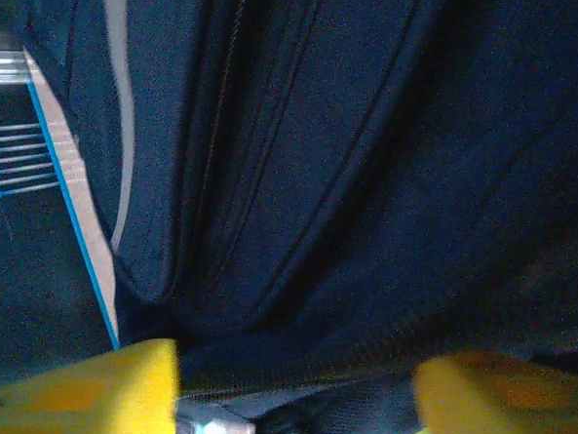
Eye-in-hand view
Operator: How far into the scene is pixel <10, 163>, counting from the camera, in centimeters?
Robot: Estimated at 65.3 centimeters.
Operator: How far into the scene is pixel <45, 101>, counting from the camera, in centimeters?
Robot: Estimated at 58.6 centimeters.
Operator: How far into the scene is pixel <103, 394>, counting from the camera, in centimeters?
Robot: Estimated at 6.9 centimeters.
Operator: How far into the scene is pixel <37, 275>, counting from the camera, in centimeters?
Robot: Estimated at 65.5 centimeters.
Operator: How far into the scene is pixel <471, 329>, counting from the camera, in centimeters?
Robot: Estimated at 7.8 centimeters.
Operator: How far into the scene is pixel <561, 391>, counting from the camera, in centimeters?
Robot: Estimated at 6.5 centimeters.
